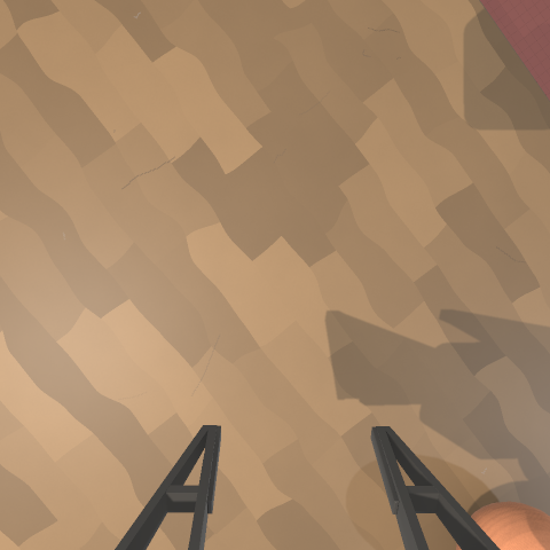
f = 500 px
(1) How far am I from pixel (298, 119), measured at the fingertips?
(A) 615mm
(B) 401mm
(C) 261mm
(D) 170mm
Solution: (D) 170mm
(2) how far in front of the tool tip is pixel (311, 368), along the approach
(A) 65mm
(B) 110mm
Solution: (B) 110mm
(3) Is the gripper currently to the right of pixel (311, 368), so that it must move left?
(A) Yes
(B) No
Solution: (B) No
